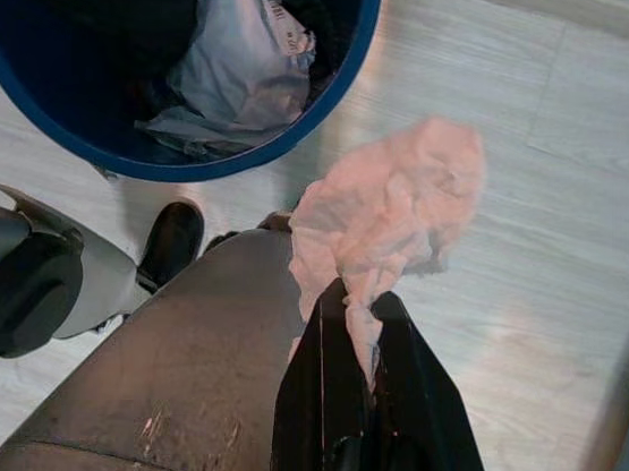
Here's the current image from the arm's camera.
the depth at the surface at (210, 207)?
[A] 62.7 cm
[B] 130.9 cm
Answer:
A
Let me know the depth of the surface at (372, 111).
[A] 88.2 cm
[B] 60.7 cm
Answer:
B
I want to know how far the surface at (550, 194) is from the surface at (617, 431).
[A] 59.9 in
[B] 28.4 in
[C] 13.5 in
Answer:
C
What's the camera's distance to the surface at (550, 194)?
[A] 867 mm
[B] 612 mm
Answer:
B
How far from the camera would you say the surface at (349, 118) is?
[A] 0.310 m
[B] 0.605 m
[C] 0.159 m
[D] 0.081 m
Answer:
B
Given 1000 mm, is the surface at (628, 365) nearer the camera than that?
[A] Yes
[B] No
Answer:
A
